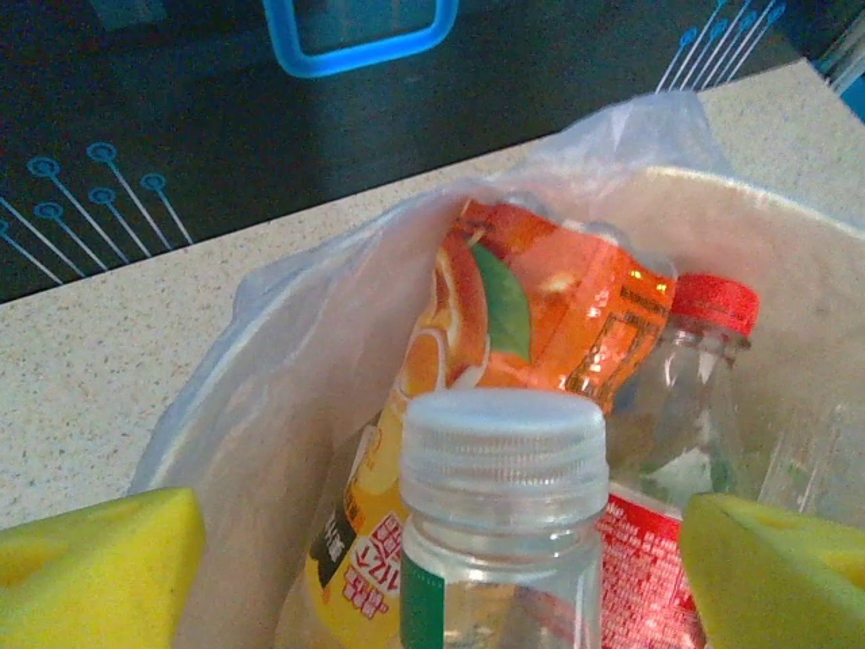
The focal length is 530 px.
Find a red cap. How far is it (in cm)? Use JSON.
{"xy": [725, 303], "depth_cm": 18.4}
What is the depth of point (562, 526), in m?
0.09
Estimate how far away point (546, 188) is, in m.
0.15
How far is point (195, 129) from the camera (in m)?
0.37
